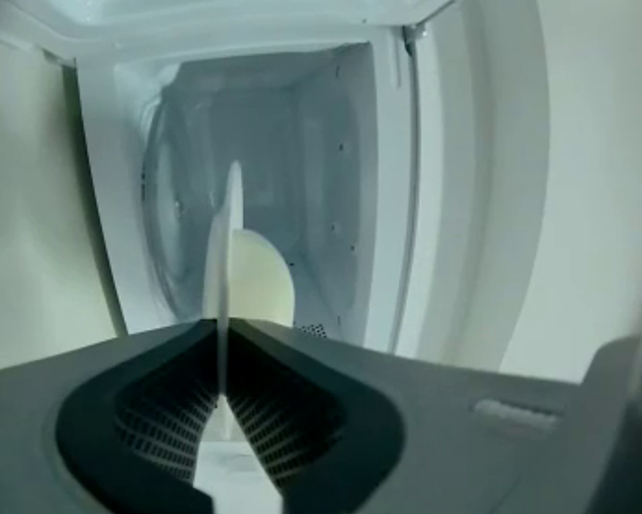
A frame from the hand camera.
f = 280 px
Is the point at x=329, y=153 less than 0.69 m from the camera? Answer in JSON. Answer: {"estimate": true}
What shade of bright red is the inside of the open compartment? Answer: The inside of the compartment isn't red; it's a pale greyish white.
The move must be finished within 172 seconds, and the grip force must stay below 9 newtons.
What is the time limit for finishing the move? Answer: 172 seconds
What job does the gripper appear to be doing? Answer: Moving a plate in or out of a microwave
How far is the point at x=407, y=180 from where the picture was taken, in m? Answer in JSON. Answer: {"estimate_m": 0.208}
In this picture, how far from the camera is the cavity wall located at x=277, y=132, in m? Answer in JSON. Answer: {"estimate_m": 0.406}
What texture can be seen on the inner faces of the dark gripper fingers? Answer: A grid of small ridges
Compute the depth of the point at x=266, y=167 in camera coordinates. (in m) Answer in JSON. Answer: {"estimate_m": 0.427}
